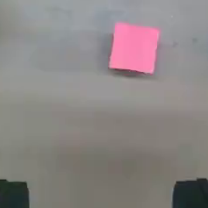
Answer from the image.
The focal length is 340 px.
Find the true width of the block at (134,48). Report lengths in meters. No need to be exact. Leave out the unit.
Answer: 0.06
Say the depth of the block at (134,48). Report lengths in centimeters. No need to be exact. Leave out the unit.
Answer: 45
